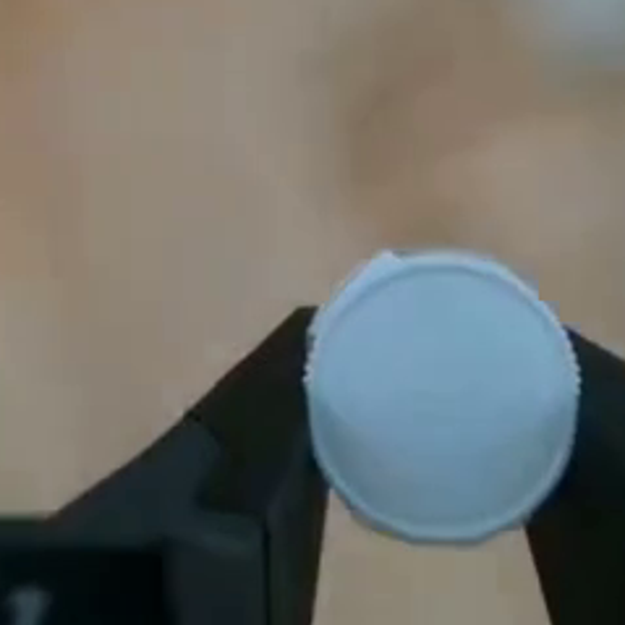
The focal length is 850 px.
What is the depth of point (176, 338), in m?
0.238
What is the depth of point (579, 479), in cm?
7.6
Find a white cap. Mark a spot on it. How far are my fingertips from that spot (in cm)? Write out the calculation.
Where the fingertips would meet: pixel (413, 374), depth ≈ 10.9 cm
White cap: pixel (443, 367), depth ≈ 7.7 cm
Ahead = object depth - fingertip depth = 7.7 - 10.9 = -3.2 cm
Right of the fingertips ≈ 0.0 cm
Down from the fingertips ≈ -0.6 cm
Total distance = √(ahead² + right² + down²) = √((-3.2)² + 0.0² + (-0.6)²) = 3.3 cm
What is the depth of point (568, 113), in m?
0.326
